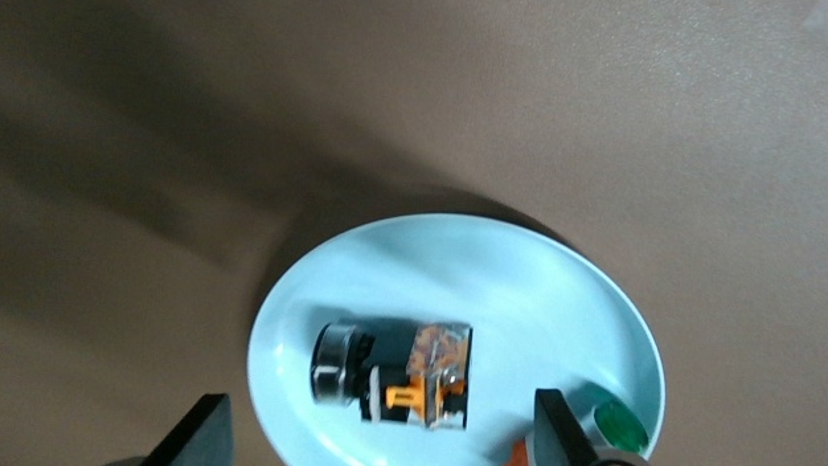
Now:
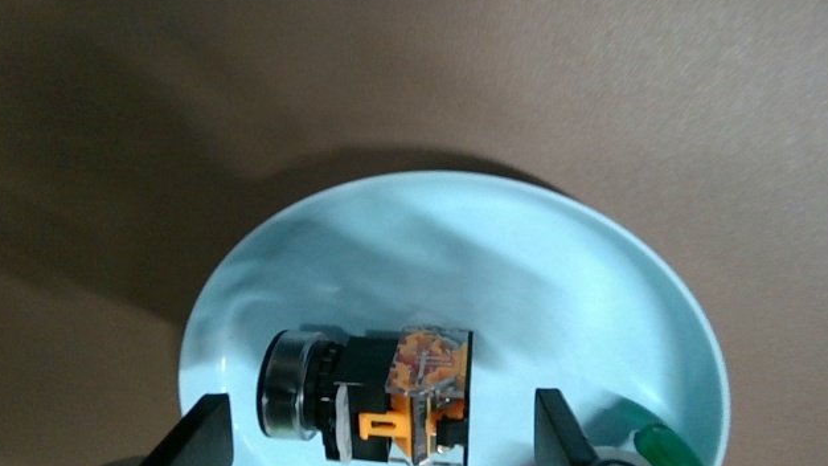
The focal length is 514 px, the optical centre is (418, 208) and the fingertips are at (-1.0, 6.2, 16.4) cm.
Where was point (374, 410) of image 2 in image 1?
[397, 385]
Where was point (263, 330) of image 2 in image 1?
[312, 322]
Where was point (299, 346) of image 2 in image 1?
[341, 336]
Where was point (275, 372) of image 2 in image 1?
[324, 355]
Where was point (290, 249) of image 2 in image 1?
[332, 262]
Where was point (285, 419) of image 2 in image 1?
[331, 389]
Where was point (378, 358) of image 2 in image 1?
[401, 347]
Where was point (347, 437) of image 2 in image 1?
[377, 405]
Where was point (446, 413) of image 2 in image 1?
[450, 390]
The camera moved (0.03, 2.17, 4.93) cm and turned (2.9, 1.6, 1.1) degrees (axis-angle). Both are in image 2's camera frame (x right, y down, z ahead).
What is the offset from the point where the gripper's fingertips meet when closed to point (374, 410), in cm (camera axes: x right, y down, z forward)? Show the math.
Same point in image 1: (397, 385)
Lens distortion: small
With the camera's turn undone = (397, 385) rotated by (-2.9, -1.6, -1.1) degrees = (386, 415)
Parallax in x = 386 - 374 = 12 px
Pixels from centre = 386 - 418 = -32 px
Depth = (focal length * move right - pixels from centre * move ahead) / parallax = (514 * 0.03 - (-32) * 4.93) / 12 = (15.42 - (-157.76)) / 12 = 173.18 / 12 = 14.4 cm
Right of the camera = (x - centre x) * depth / focal length = (374 - 418) * 14.4 / 514 = -1.2 cm
Down from the camera = (y - centre y) * depth / focal length = (410 - 208) * 14.4 / 514 = 5.7 cm
Offset = (right, down, depth) - fingertips = (-1.2, 5.7, 14.4) - (-1.0, 6.2, 16.4) = (-0.2, -0.5, -2.0) cm
Between the fingers? yes
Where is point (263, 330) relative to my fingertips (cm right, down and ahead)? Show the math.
Same point in image 1: (312, 322)
Lens distortion: small
With the camera's turn undone = (312, 322) rotated by (-2.9, -1.6, -1.1) degrees = (298, 353)
Parallax in x = 298 - 263 = 35 px
Pixels from centre = 298 - 418 = -120 px
Depth = (focal length * move right - pixels from centre * move ahead) / parallax = (514 * 0.03 - (-120) * 4.93) / 35 = (15.42 - (-591.6)) / 35 = 607.02 / 35 = 17.3 cm
Right of the camera = (x - centre x) * depth / focal length = (263 - 418) * 17.3 / 514 = -5.2 cm
Down from the camera = (y - centre y) * depth / focal length = (330 - 208) * 17.3 / 514 = 4.1 cm
Offset = (right, down, depth) - fingertips = (-5.2, 4.1, 17.3) - (-1.0, 6.2, 16.4) = (-4.2, -2.1, 0.9) cm
Between the fingers? no
